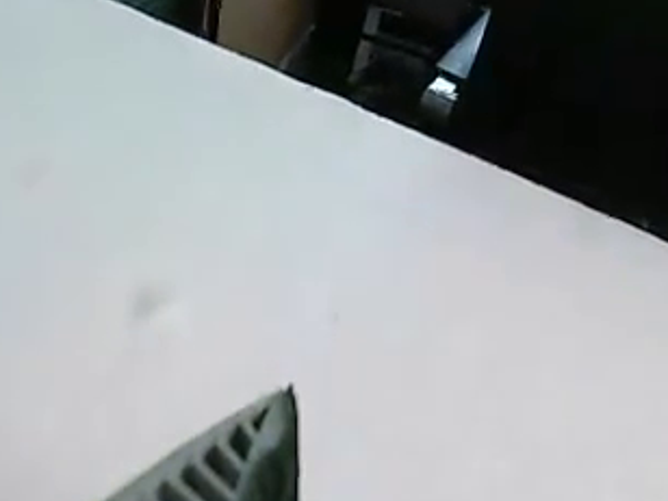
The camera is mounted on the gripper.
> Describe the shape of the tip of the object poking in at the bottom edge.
Pointed, like a wedge
> Report the depth value at the surface at (463, 473). I need it in cm.
roughly 34.4 cm
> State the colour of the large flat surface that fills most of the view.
White or very pale grey
> The surface at (588, 107) vs the white tabletop at (109, 196): how much deeper into the scene is the first in cm?
roughly 34.3 cm
> Could you estimate how much farther the surface at (371, 29) is from the camera than the surface at (55, 387) in cm?
roughly 128.0 cm
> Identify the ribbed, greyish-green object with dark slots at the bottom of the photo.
It is most likely a finger of the gripper.
